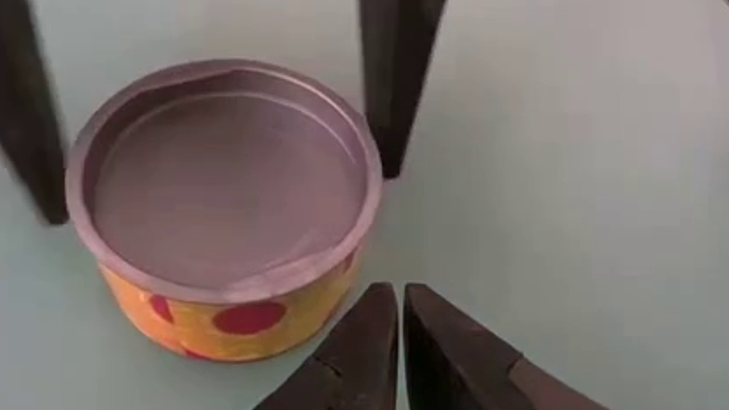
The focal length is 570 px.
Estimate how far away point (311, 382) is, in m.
0.07
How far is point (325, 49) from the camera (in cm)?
18.9
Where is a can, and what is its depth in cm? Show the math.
Location: (225, 169)
Edge pixels: (69, 158), (359, 252)
Apparent size = sqrt((359 - 69)^2 + (252 - 158)^2) = 305 px
Physical size ≈ 5.9 cm
Depth = focal length * physical size / apparent size = 570 * 5.9 / 305 = 11.0 cm
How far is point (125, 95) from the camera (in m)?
0.12
